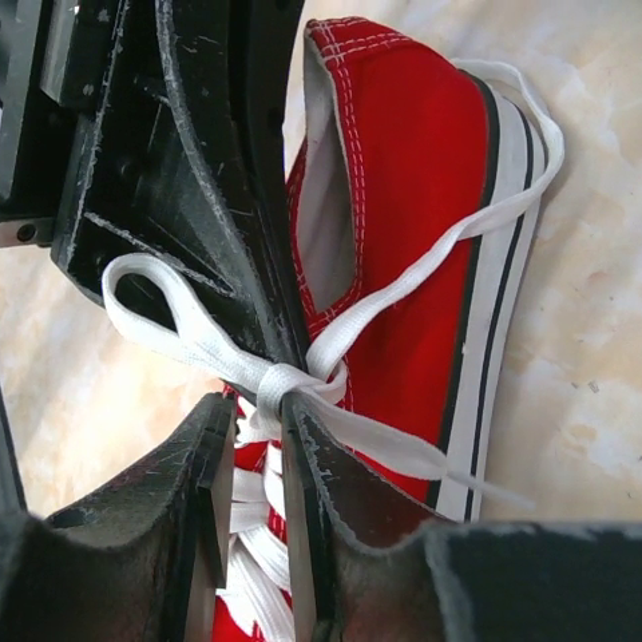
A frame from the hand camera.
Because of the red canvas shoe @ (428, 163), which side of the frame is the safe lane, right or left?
left

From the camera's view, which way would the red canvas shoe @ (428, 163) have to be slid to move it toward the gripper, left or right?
left

